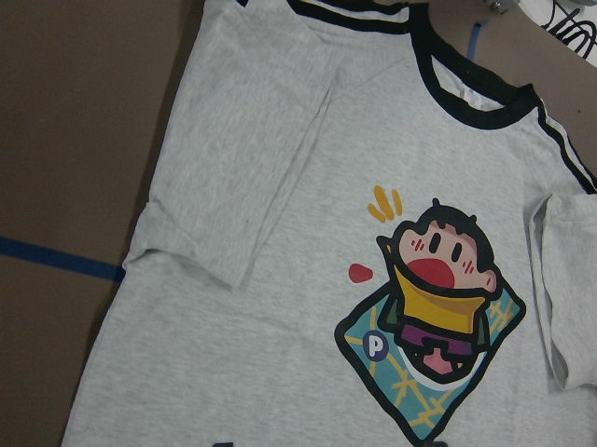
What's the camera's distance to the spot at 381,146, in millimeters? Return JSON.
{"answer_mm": 381}
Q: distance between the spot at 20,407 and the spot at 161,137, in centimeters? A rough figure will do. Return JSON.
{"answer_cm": 18}
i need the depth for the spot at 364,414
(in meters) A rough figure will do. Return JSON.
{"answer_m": 0.34}
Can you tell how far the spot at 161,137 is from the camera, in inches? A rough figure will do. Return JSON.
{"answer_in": 12}
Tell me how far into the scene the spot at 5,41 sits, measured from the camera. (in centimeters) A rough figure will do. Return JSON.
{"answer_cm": 26}
